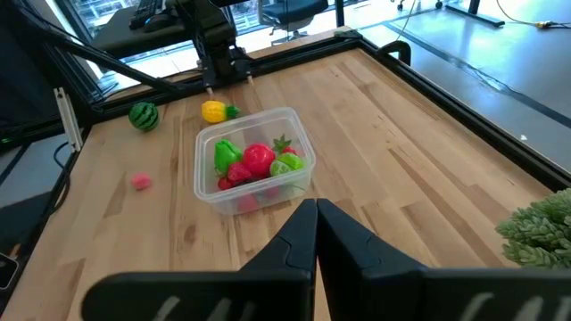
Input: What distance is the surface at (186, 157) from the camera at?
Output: The surface at (186, 157) sits about 543 mm away.
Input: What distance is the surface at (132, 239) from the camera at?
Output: The surface at (132, 239) sits about 418 mm away.
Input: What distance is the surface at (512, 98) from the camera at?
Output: The surface at (512, 98) sits about 1922 mm away.
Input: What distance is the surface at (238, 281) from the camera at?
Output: The surface at (238, 281) sits about 35 mm away.
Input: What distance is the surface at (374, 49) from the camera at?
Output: The surface at (374, 49) sits about 722 mm away.
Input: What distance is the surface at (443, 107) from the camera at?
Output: The surface at (443, 107) sits about 518 mm away.
